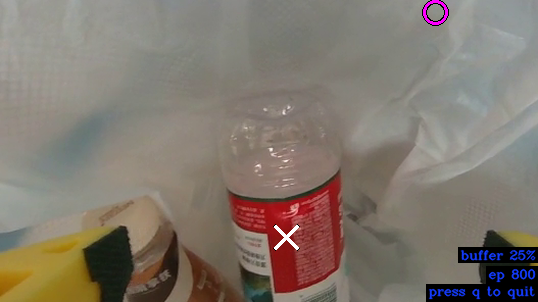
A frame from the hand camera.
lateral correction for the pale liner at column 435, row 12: right
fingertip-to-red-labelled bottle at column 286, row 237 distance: 0.11 m
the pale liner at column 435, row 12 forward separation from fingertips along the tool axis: 0.07 m
